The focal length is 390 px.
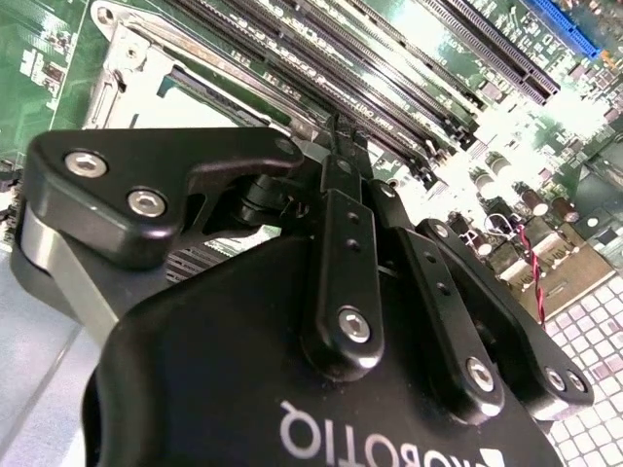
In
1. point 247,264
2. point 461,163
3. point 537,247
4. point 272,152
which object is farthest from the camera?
point 537,247

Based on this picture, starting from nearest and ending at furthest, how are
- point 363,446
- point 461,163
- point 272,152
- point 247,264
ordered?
point 363,446 < point 247,264 < point 272,152 < point 461,163

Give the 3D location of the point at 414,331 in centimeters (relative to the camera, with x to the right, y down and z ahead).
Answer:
(2.4, 2.3, 8.8)

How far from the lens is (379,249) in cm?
11.4

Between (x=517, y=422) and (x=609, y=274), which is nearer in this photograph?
(x=517, y=422)

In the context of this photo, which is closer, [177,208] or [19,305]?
[177,208]

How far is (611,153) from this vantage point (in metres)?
0.158

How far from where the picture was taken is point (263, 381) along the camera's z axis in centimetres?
6.1

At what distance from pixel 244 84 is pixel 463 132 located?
0.273 feet

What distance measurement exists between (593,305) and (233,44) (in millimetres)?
175

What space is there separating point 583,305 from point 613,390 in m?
0.034

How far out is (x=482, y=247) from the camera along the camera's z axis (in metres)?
0.176

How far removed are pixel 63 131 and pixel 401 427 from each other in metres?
0.086

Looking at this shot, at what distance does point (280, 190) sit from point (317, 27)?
62 mm

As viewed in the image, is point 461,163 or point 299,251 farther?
point 461,163

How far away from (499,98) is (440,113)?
0.023m

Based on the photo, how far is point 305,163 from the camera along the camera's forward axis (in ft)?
0.422

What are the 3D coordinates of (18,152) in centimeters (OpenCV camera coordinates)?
(-12.3, -3.4, 16.1)

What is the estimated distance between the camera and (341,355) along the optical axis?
65 millimetres

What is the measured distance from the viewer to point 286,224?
0.389 ft

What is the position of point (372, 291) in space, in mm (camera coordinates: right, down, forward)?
(13, 12, 81)

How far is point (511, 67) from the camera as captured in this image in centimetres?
13.5

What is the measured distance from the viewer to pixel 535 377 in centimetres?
8.9
